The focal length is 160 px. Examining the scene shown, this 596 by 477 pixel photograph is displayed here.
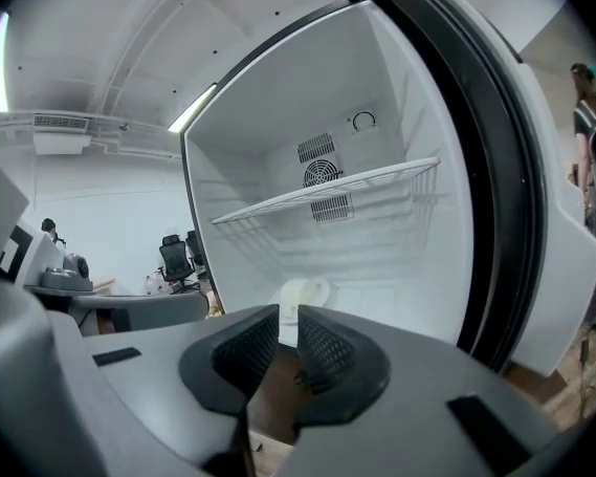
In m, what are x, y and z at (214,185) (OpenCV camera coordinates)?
(-0.179, -0.114, 0.302)

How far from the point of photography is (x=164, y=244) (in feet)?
9.527

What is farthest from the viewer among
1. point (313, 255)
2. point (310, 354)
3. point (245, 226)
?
point (313, 255)

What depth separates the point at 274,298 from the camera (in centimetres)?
38.1

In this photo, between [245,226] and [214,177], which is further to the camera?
[245,226]

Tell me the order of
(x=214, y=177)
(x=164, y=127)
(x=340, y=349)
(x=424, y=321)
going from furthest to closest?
(x=164, y=127) > (x=214, y=177) > (x=424, y=321) > (x=340, y=349)

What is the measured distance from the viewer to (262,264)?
0.398 m

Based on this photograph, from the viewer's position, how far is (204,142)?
27.5 cm

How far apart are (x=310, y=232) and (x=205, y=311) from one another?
31.1cm

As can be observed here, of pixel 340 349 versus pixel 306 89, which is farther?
pixel 306 89

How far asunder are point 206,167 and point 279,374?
41.6 cm

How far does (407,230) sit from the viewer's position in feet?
0.935

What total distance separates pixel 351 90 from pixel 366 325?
1.158 feet

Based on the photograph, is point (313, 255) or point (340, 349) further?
point (313, 255)

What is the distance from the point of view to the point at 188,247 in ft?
11.233

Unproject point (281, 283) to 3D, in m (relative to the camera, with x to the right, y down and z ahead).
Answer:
(-0.048, 0.130, 0.447)

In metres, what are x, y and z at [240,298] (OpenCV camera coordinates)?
(-0.127, 0.134, 0.329)

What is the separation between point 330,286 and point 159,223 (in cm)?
430.7

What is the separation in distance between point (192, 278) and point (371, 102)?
4240 millimetres

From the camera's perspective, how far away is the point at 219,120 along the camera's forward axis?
0.763 feet

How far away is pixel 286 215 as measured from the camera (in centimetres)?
42.0

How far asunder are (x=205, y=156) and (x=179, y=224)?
165.14 inches

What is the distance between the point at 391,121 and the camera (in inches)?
8.87
